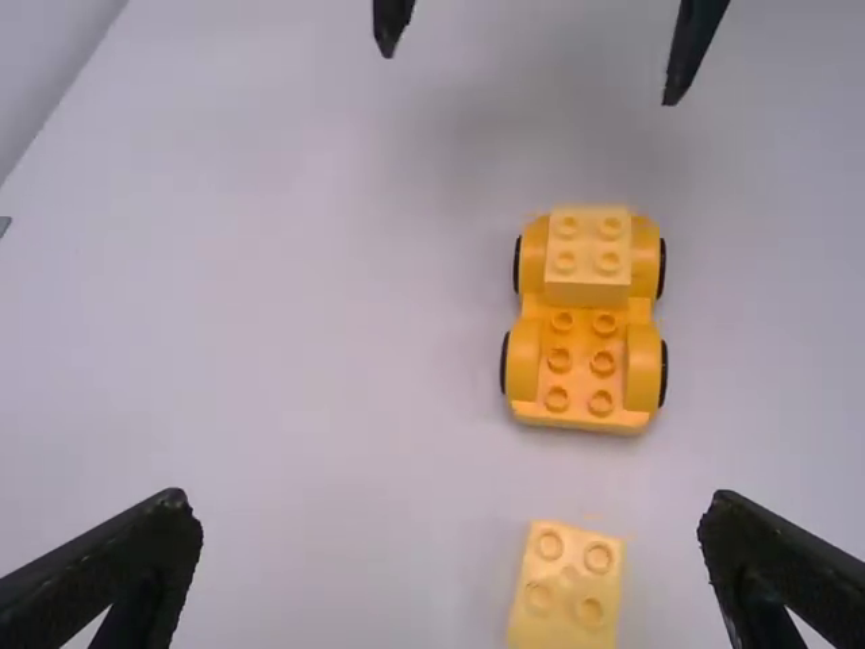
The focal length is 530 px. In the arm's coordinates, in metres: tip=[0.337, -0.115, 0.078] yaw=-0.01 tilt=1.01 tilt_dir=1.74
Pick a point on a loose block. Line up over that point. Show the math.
Loose block: at (568, 587)
Where the gripper would land: (521, 572)
Offset right in the picture ≈ 0.014 m
Offset up in the picture ≈ -0.005 m
Picture right, in the arm's axes = (cos(yaw), sin(yaw)) = (cos(-0.01), sin(-0.01)) = (1.000, -0.010)
Picture up, in the arm's axes = (-sin(yaw), cos(yaw)) = (0.010, 1.000)
Move = offset right × picture right + offset up × picture up = 0.014 × (1.000, -0.010) + (-0.005) × (0.010, 1.000) = (0.014, -0.005) m
Target = tip + move = (0.337, -0.115) + (0.014, -0.005) = (0.351, -0.120) m
Length of the move = √(0.014² + (-0.005)²) = 0.015 m
Lined up already (within 0.02 m)? 0.015 < 0.02, so yes
